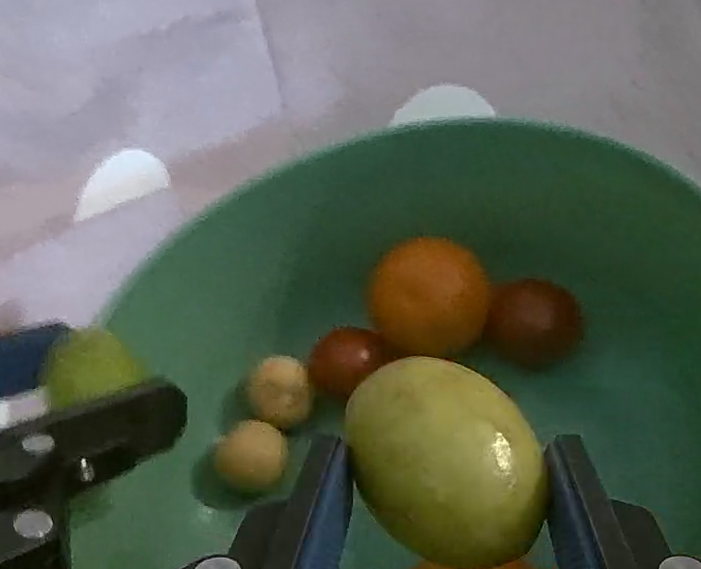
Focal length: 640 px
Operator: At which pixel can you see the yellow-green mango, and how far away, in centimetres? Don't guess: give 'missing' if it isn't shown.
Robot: (x=447, y=473), 10.4cm
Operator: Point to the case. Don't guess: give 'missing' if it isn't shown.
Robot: missing
